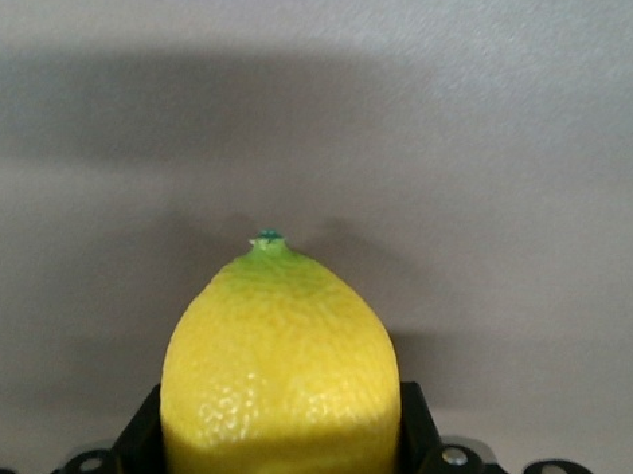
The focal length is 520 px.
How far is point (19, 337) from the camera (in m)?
0.162
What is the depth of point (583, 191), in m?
0.148
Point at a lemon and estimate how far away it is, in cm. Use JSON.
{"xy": [281, 379], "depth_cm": 10.8}
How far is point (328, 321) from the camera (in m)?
0.119
